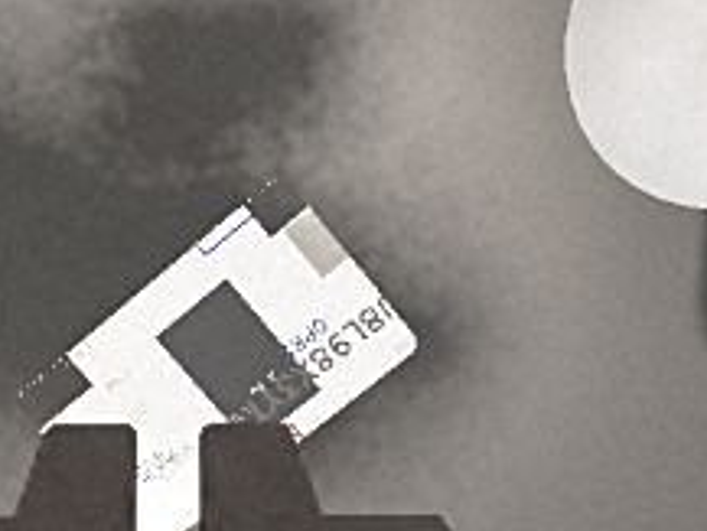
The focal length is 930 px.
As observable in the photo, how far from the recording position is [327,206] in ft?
0.736

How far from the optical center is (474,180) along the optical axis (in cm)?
22.9

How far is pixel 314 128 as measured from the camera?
0.221m

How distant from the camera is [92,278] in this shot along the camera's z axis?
217 millimetres

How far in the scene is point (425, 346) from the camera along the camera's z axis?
0.233 meters

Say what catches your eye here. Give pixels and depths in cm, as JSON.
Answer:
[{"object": "card", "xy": [226, 350], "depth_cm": 22.4}]

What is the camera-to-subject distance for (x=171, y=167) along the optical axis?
0.217m
